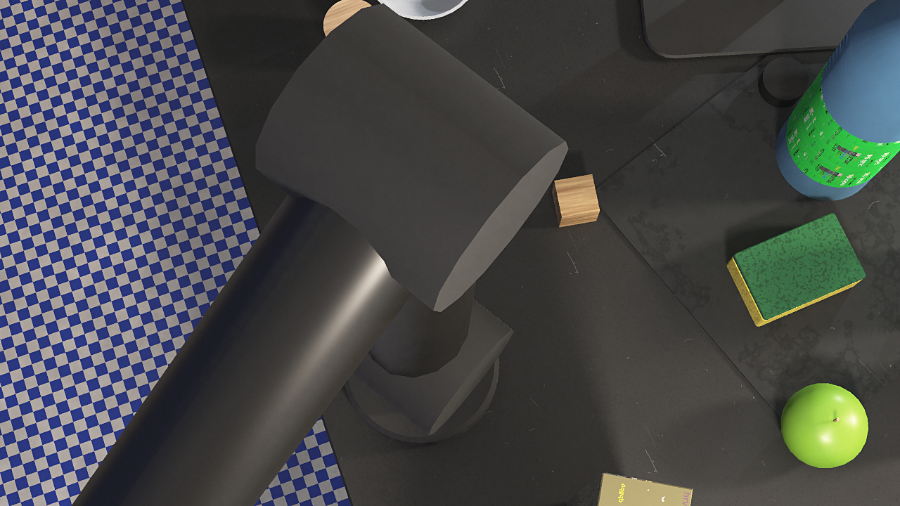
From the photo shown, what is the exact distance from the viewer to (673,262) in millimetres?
1143

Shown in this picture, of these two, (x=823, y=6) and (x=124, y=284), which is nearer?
(x=823, y=6)

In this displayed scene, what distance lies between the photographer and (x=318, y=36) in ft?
3.939

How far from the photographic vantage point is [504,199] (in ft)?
1.848

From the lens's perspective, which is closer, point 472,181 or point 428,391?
point 472,181

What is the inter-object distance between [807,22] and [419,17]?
1.141 ft

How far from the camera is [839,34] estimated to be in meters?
1.182

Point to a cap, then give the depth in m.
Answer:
[782, 82], 1.161 m

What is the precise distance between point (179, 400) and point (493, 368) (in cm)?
48.8

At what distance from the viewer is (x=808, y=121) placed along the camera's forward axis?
105.7cm

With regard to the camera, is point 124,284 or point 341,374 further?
point 124,284

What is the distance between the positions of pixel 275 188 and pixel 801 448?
0.497 meters

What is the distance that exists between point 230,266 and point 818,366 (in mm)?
1026

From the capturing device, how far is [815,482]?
109.8 centimetres

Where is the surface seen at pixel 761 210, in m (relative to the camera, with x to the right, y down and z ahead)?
(0.272, -0.037, 1.153)

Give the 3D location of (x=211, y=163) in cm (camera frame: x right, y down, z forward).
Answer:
(-35.4, -13.3, 196.4)

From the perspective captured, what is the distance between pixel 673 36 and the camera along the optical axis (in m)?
1.183

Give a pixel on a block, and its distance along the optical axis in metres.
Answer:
(575, 200), 1.125 metres

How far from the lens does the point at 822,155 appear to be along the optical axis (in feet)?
3.504
